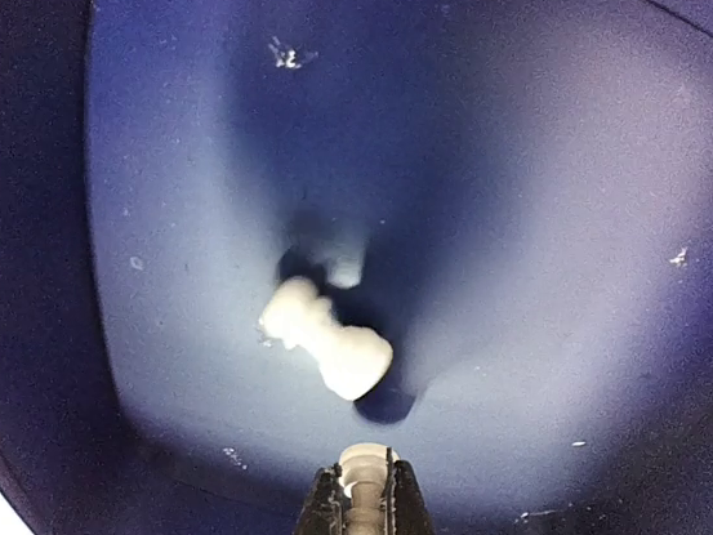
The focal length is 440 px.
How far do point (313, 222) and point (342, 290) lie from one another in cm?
1.7

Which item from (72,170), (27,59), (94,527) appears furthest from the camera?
(94,527)

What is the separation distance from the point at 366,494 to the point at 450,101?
0.273ft

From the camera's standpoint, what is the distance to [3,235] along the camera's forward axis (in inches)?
2.64

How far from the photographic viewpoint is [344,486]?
0.09 m

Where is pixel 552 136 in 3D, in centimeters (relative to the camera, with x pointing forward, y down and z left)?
(7.3, -2.4, -3.6)

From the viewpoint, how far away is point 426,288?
0.09 meters

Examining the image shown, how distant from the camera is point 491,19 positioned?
2.54 inches

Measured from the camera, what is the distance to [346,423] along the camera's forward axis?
11.8 cm

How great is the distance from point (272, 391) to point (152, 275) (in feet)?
0.14

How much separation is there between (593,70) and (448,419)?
0.297ft

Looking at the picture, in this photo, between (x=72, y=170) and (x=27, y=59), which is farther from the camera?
(x=72, y=170)

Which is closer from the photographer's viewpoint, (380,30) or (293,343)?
(380,30)

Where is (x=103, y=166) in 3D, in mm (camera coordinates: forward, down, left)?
(87, -22, 57)

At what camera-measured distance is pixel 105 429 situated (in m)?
0.12

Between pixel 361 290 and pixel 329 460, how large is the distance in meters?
0.06

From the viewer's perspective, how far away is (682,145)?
0.227 ft

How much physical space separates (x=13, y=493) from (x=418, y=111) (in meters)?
0.12

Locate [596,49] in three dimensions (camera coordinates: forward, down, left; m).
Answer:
(0.064, -0.039, -0.042)

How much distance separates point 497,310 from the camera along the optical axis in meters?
0.09

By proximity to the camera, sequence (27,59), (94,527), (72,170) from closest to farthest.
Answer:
(27,59)
(72,170)
(94,527)

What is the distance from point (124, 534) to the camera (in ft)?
0.38
